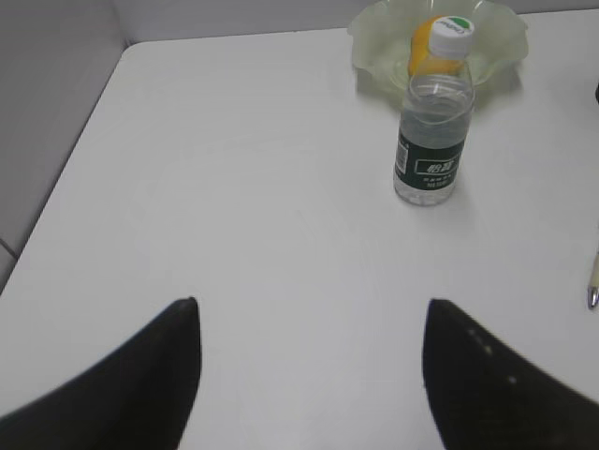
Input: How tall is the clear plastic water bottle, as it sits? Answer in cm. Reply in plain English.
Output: The clear plastic water bottle stands 16.5 cm high.
